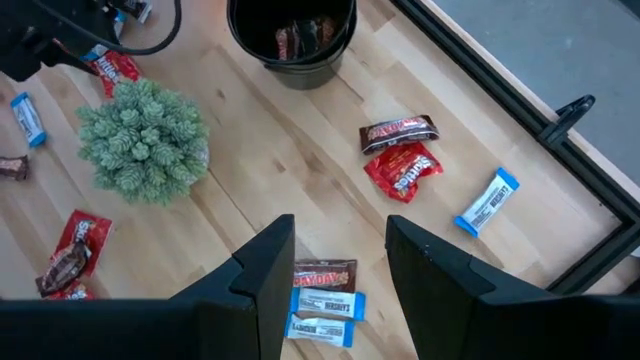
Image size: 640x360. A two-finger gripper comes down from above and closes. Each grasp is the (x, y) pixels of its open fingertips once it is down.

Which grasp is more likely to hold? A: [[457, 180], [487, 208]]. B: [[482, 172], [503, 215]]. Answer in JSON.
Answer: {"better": "B", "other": "finger_hits_object"}

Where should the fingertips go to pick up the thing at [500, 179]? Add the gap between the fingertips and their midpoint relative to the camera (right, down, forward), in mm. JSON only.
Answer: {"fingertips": [[470, 190], [503, 214]], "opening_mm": 49, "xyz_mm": [213, 32, 408]}

